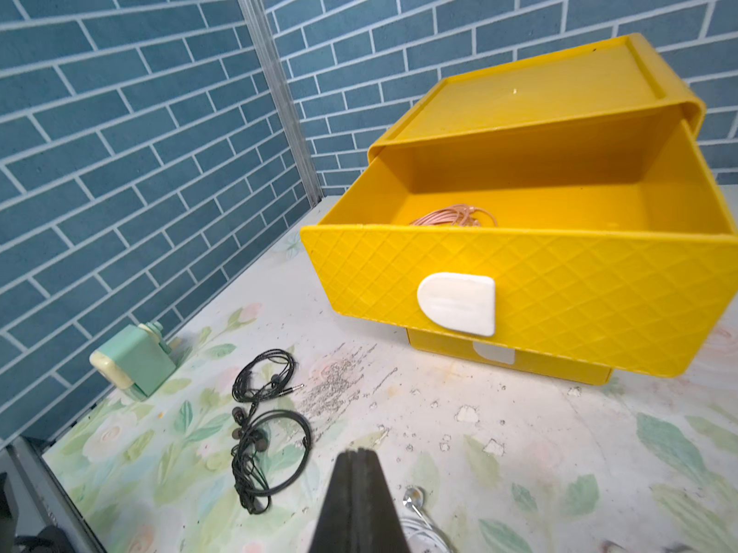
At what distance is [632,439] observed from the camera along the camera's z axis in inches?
10.31

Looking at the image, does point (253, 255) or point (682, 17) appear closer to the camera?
point (682, 17)

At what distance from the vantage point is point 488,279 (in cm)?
14.5

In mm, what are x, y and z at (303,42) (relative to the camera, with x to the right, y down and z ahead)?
(-142, -467, 672)

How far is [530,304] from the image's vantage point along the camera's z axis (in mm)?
147

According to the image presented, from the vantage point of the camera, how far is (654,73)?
212 millimetres

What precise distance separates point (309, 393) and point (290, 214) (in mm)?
565

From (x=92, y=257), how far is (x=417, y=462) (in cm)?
55.2

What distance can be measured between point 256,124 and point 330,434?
2.165 feet

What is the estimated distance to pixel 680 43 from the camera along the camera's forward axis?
1.500 ft

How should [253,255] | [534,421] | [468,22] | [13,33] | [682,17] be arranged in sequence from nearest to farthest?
[534,421] → [13,33] → [682,17] → [468,22] → [253,255]

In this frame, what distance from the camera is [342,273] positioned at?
19.1cm

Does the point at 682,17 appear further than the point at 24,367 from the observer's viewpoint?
Yes

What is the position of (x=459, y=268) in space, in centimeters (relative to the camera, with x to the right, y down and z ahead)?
(4.2, -0.3, 15.1)

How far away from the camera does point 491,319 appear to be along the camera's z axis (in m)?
0.153

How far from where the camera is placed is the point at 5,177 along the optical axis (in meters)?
0.384

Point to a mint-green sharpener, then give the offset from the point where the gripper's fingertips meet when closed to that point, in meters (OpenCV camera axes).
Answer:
(132, 358), offset (-0.309, 0.049, 0.296)

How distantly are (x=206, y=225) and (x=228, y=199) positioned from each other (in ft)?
0.246
